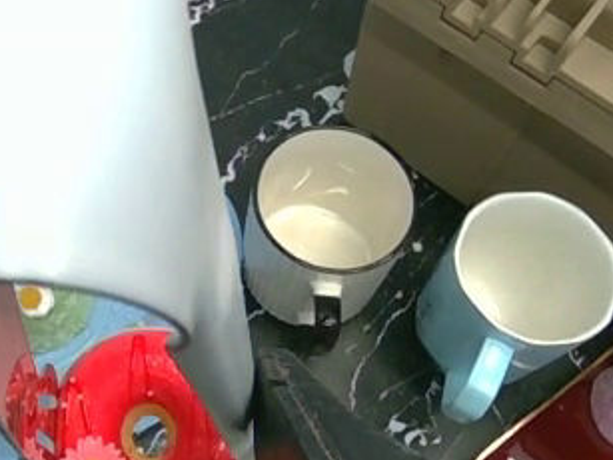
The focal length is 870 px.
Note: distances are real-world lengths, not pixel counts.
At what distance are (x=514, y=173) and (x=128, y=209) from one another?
45.5 cm

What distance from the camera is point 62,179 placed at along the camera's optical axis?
8.3 cm

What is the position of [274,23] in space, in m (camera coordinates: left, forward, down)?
(0.026, 0.633, -0.148)

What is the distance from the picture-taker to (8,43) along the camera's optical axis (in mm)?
87

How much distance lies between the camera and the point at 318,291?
1.492 ft

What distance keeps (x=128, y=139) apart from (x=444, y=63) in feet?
1.349

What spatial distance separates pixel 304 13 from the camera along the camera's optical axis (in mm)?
641

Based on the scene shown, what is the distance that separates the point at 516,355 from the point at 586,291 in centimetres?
4.6

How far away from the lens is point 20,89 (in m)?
0.085

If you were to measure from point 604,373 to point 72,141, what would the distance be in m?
0.503

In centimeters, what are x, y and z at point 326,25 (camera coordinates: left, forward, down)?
(-1.1, 63.9, -14.7)

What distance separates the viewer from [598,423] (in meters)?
0.531

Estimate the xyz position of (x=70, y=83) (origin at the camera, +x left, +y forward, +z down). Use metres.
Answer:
(0.025, 0.088, -0.015)

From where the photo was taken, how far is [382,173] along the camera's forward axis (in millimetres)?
480

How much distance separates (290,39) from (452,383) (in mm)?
279

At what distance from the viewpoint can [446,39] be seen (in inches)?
17.34

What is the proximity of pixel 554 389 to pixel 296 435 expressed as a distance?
1.528 ft

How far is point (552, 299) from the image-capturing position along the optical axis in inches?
17.53
